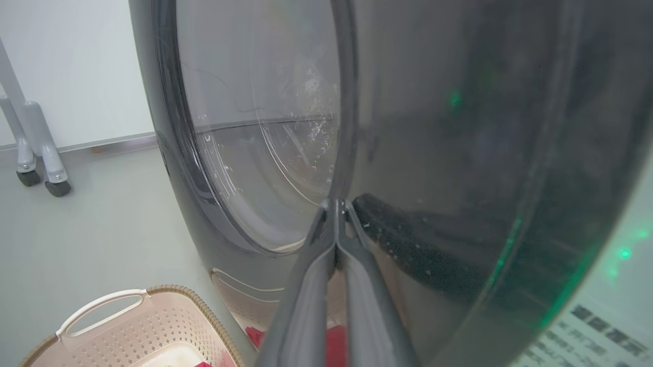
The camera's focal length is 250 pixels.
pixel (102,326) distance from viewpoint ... 34.7 centimetres
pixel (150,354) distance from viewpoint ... 40.3 centimetres
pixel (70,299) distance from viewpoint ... 46.4 centimetres
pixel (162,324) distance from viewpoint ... 39.3 centimetres
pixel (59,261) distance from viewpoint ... 52.4 centimetres
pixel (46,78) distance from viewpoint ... 72.6 centimetres
